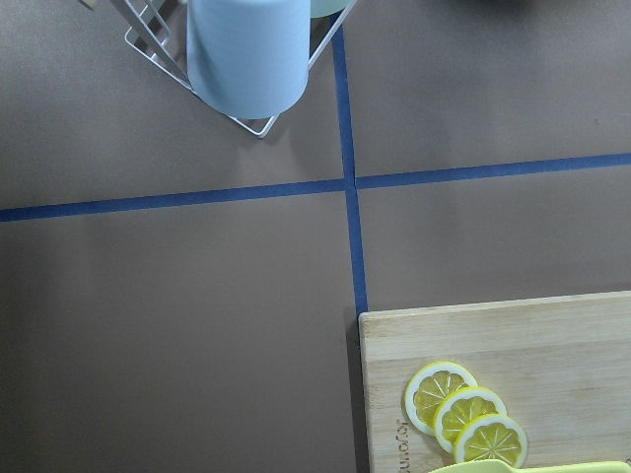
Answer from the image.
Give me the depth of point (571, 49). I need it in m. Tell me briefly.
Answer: 0.376 metres.
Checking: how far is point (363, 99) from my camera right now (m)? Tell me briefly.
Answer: Around 0.376 metres.
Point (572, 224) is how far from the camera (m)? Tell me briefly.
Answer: It's roughly 0.379 metres from the lens.
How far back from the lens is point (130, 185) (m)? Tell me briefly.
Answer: Roughly 0.376 metres.
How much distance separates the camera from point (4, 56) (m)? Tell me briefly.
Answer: Around 0.374 metres.
